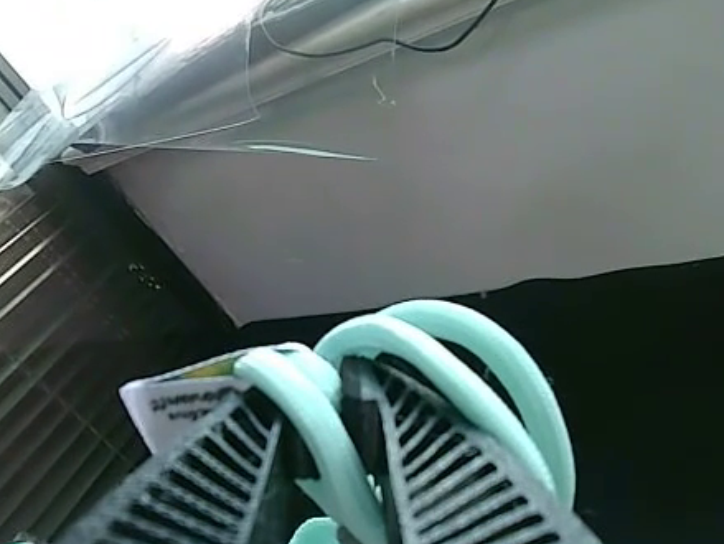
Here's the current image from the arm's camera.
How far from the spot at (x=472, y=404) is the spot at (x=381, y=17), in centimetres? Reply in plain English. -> 34.0 cm or so.
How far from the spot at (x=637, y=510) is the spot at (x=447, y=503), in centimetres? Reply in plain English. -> 40.0 cm or so.
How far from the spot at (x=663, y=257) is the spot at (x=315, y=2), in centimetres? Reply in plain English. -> 28.4 cm or so.
